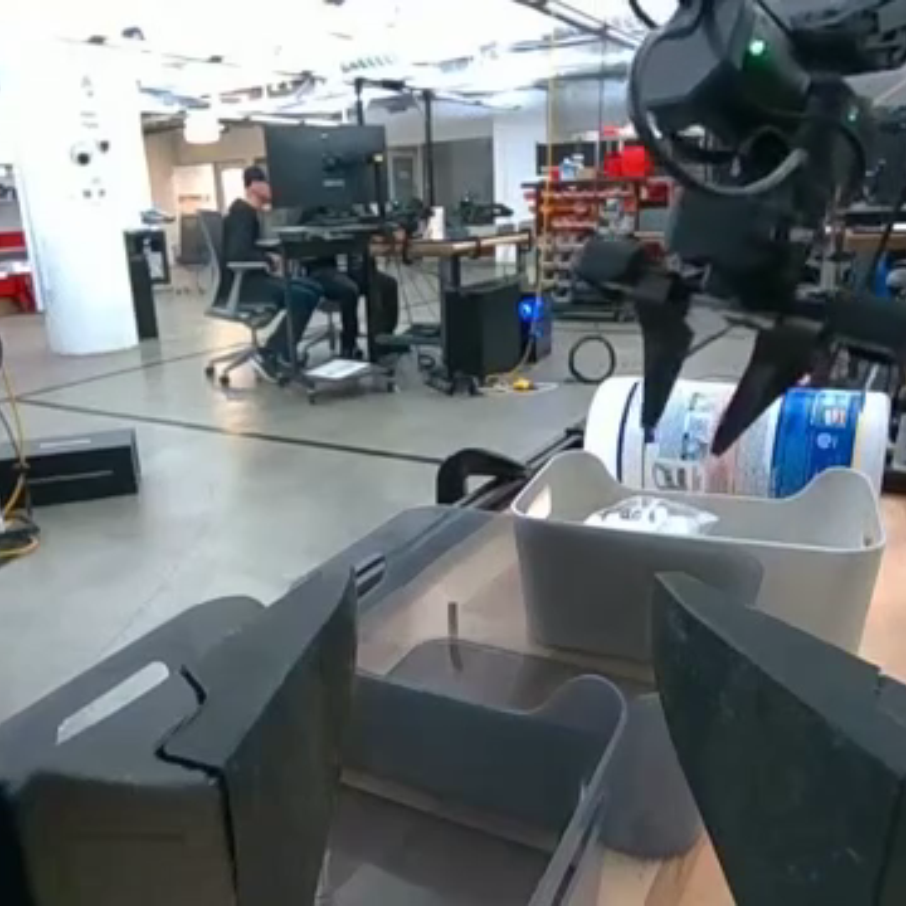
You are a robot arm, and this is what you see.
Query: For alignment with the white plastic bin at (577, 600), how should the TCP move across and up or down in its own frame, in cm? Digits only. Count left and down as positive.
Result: [-5.6, 13.1]
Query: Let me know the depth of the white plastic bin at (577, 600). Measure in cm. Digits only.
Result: 37.2
